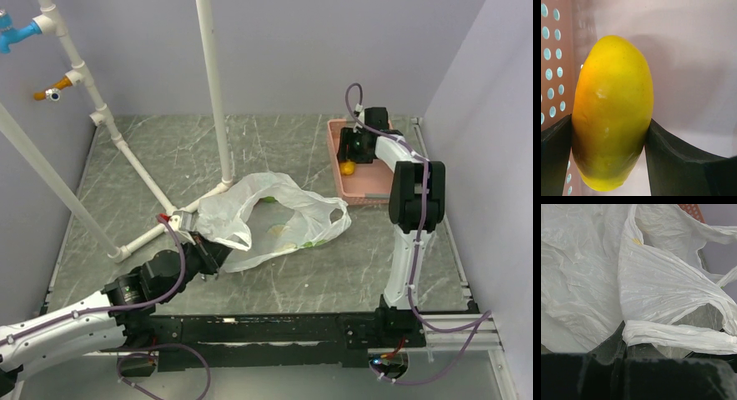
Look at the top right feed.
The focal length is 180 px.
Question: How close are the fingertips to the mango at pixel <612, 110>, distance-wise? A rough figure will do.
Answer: Distance is 5 cm.

